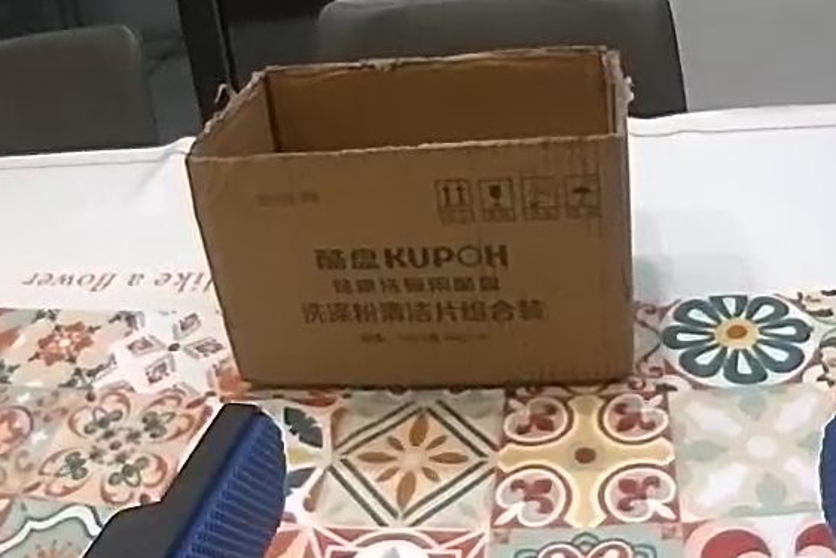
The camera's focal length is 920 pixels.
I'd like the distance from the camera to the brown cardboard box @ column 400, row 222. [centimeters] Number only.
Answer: 45.7
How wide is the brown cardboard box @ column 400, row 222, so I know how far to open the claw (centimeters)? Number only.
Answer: 22.5
